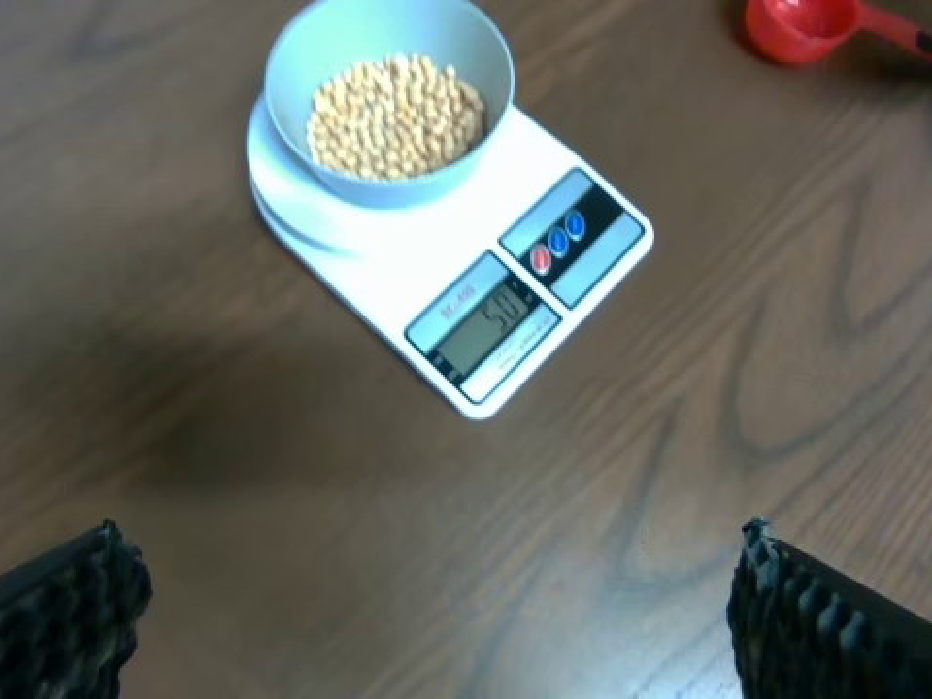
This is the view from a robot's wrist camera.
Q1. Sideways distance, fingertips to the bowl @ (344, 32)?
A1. Approximately 5.1cm left.

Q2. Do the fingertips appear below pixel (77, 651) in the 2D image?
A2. Nope.

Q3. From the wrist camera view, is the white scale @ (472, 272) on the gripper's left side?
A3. Nope

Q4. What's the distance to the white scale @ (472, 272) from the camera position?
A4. It's roughly 34.0cm from the lens.

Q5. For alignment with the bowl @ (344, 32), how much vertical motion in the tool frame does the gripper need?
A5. It's 7.7cm up.

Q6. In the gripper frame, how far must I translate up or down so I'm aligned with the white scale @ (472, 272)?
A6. Move 4.0cm down.

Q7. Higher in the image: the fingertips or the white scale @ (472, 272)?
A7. The white scale @ (472, 272) is higher in the image.

